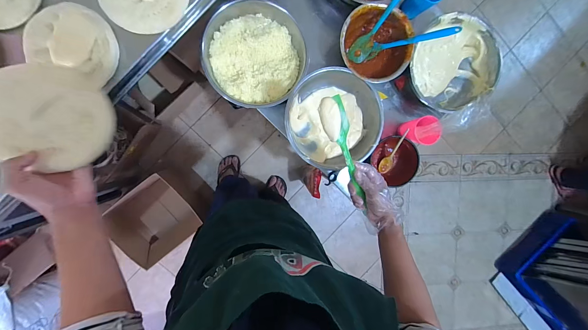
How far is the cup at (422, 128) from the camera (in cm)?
69.8
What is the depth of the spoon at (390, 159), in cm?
71.7
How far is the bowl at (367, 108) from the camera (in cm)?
68.6
